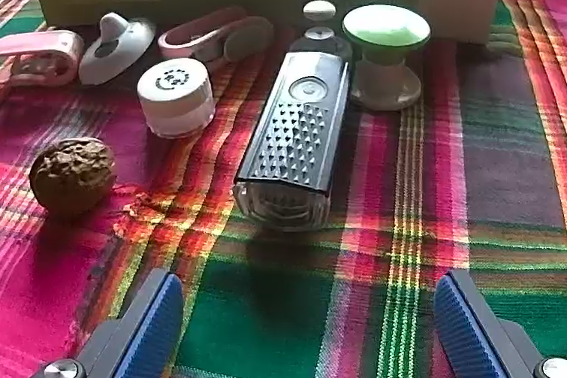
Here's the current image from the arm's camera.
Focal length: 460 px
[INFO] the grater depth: 13.5 cm
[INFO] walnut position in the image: 73,176
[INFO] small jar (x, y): 173,97
